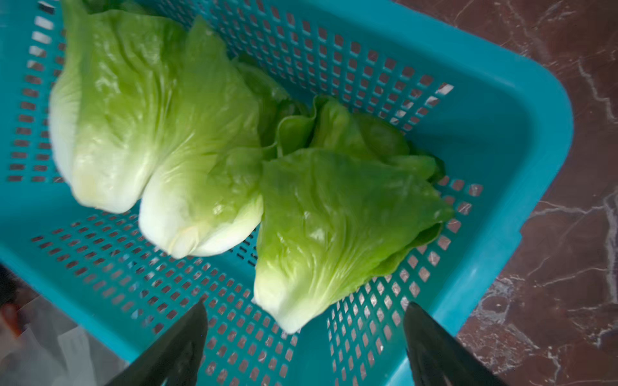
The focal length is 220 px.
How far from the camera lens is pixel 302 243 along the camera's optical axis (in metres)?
0.121

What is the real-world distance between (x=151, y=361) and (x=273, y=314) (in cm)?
11.9

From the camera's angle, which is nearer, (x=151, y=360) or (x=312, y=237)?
(x=151, y=360)

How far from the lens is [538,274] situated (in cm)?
19.3

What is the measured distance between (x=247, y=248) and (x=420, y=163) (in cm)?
19.7

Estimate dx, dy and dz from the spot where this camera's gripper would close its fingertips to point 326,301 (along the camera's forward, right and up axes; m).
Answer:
(0.039, 0.014, -0.013)

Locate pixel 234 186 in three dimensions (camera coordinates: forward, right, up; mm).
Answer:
(140, -44, 2)

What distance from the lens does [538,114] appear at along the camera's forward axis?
0.095 metres

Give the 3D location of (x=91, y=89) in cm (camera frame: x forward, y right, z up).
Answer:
(15.6, -15.3, 6.7)

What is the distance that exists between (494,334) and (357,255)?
200 millimetres

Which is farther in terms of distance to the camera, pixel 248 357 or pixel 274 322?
pixel 274 322

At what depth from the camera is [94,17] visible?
0.137m

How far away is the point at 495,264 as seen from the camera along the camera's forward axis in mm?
105

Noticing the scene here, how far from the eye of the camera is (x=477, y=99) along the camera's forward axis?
0.362ft

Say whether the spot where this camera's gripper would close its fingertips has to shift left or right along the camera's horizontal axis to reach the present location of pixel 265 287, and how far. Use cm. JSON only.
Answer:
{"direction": "left", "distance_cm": 2.9}

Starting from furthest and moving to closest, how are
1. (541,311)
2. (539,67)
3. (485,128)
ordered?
(541,311)
(485,128)
(539,67)

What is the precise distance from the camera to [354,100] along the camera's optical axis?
0.567ft

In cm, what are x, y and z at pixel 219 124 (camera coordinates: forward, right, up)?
(13.5, -5.2, 3.8)

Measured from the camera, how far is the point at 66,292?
0.176 meters

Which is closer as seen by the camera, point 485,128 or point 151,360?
point 151,360

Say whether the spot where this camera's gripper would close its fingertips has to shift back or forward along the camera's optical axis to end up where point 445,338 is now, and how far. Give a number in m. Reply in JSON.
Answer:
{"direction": "back", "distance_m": 0.023}

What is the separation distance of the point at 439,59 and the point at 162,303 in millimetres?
263

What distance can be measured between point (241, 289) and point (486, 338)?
0.808ft

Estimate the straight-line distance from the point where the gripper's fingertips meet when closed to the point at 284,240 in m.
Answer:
0.042

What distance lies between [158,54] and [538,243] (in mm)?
336

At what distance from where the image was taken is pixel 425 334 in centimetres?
7.9

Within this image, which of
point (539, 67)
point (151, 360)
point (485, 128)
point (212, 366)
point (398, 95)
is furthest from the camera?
point (212, 366)
